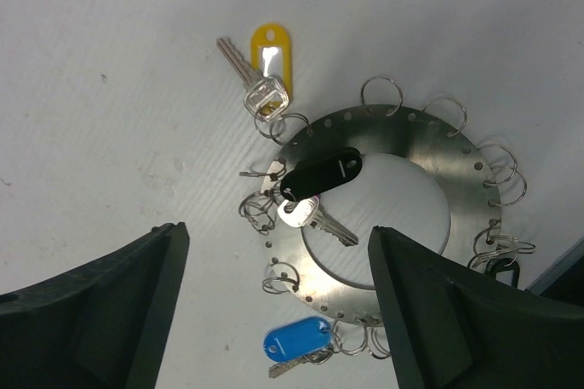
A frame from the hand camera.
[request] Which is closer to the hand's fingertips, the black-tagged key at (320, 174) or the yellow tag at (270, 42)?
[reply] the black-tagged key
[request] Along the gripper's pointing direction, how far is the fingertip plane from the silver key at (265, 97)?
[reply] roughly 3.6 inches
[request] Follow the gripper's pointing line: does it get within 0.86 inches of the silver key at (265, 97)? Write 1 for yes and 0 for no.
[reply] 1
